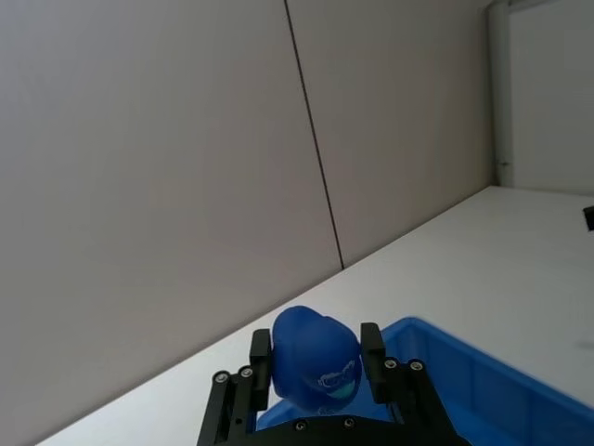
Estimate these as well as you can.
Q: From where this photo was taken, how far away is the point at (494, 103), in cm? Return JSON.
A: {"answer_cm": 72.0}
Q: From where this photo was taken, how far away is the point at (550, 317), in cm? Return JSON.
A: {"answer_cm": 40.0}
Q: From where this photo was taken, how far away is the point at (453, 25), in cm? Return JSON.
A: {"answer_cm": 64.2}
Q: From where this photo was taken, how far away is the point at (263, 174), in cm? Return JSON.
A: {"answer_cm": 49.9}
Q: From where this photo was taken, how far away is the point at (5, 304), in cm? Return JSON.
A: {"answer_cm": 36.7}
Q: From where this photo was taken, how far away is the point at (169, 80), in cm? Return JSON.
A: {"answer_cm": 41.5}
